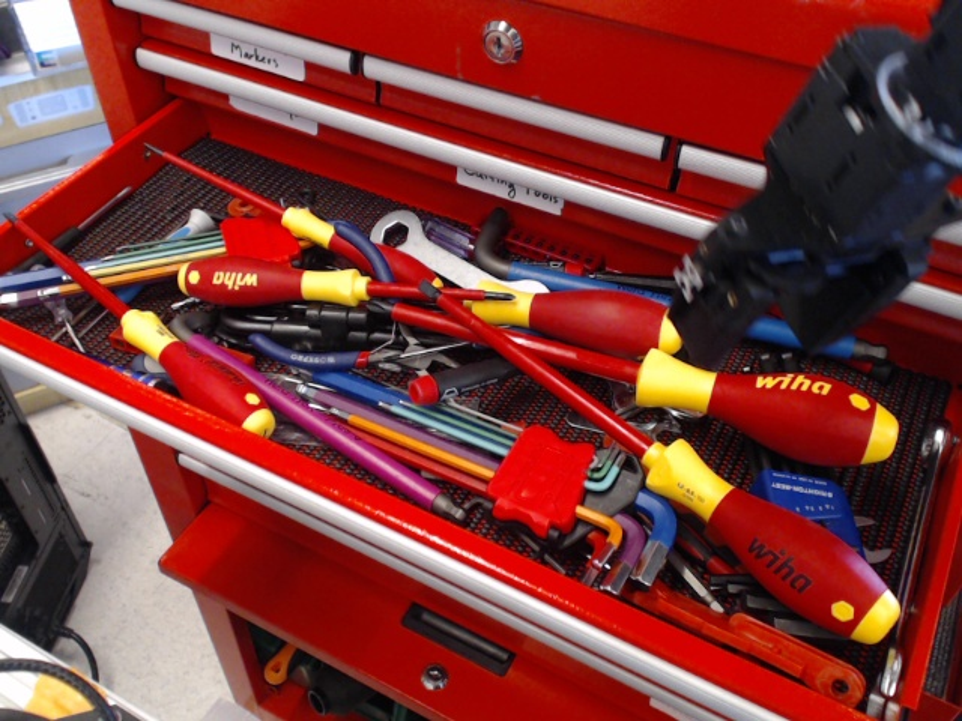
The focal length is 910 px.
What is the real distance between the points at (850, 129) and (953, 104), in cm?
3.2
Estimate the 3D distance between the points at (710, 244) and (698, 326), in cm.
3.7
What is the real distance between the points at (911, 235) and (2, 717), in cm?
31.0
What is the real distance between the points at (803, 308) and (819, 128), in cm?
9.1
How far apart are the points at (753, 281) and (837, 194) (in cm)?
3.5
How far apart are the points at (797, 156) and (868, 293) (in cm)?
6.4
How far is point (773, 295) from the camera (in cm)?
28.7
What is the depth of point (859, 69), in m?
0.261
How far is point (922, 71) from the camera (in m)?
0.246
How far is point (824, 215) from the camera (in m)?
0.281
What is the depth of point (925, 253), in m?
0.313
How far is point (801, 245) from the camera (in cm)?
27.6
